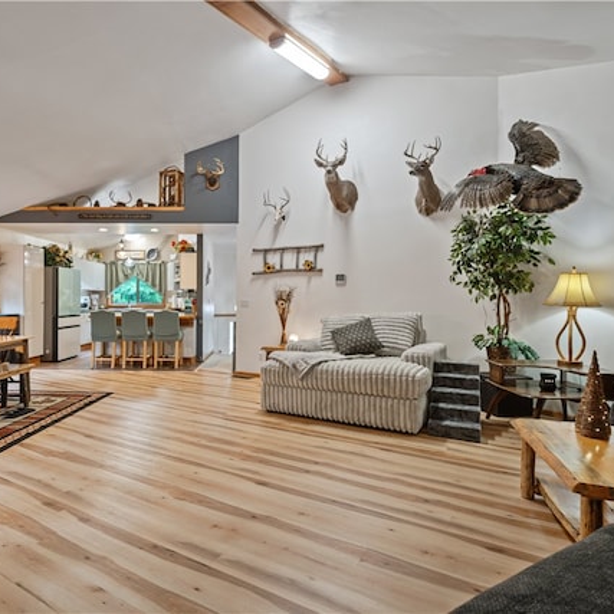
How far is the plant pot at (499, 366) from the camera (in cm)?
413.7
